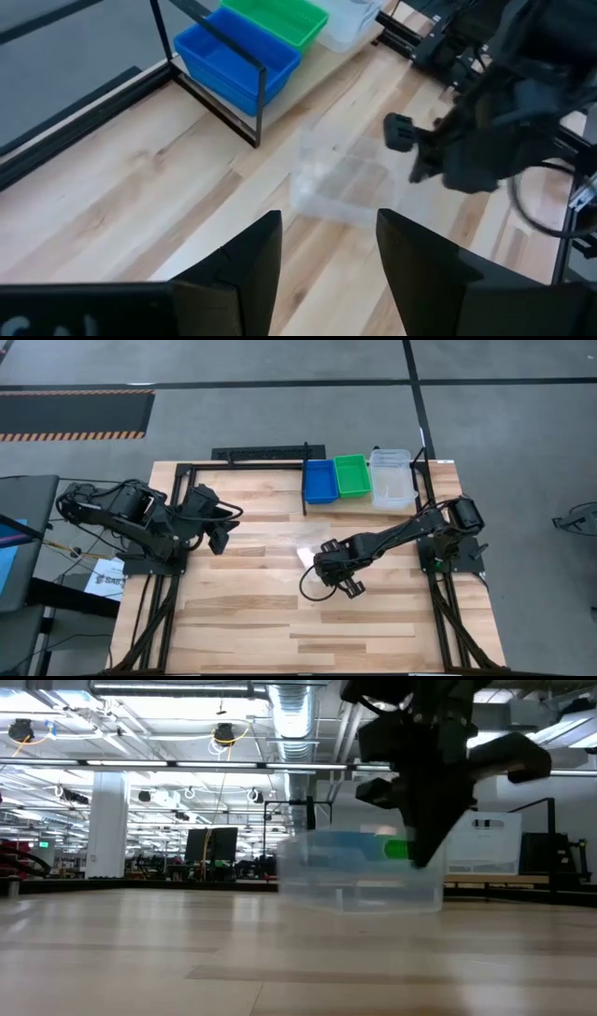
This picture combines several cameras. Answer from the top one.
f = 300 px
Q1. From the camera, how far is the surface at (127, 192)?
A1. 16.8 inches

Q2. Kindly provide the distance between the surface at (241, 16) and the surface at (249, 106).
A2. 6.0 inches

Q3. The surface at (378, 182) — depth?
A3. 20.7 inches

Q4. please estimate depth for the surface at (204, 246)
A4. 16.4 inches

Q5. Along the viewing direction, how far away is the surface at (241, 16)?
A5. 18.6 inches

